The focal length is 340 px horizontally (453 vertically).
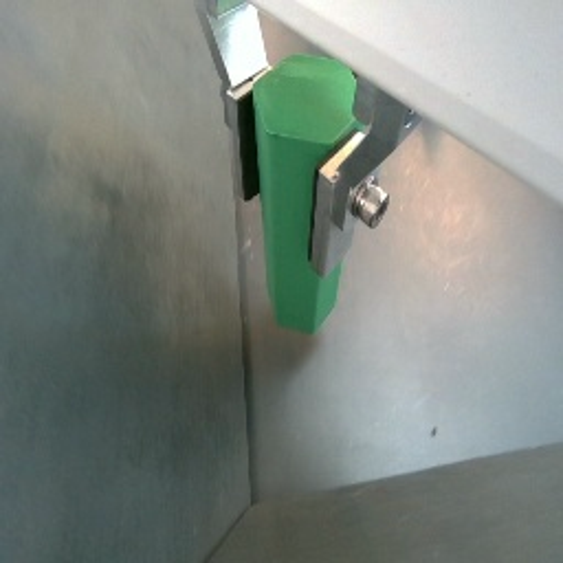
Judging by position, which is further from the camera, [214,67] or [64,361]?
[214,67]

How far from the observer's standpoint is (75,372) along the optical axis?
0.137 m

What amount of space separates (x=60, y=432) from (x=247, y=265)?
145 millimetres

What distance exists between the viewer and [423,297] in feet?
0.770

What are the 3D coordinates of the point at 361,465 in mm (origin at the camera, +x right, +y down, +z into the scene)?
(48, 77, 190)

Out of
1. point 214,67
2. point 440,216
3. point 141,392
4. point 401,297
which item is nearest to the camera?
point 141,392

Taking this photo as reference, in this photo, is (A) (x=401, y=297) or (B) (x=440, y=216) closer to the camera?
(A) (x=401, y=297)

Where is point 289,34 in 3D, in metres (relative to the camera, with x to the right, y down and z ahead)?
(0.015, -0.205, 0.377)

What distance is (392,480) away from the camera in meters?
0.181

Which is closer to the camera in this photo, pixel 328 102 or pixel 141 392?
pixel 328 102

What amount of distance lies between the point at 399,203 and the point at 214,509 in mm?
211

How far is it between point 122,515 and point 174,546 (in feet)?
0.082

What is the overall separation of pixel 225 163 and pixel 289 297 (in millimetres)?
129

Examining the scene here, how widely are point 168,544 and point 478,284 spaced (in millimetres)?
225

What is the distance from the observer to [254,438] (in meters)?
0.198

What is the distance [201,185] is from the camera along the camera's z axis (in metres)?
0.238

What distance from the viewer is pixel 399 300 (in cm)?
23.5

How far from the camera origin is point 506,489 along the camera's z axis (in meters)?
0.163

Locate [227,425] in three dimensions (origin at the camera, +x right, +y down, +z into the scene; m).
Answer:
(-0.025, 0.058, 0.182)

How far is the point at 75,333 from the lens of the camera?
0.467 feet

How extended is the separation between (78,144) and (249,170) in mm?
97

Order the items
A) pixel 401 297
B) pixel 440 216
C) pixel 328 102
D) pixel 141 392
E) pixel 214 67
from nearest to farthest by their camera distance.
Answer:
pixel 328 102, pixel 141 392, pixel 401 297, pixel 440 216, pixel 214 67

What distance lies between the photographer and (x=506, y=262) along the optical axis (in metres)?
0.246
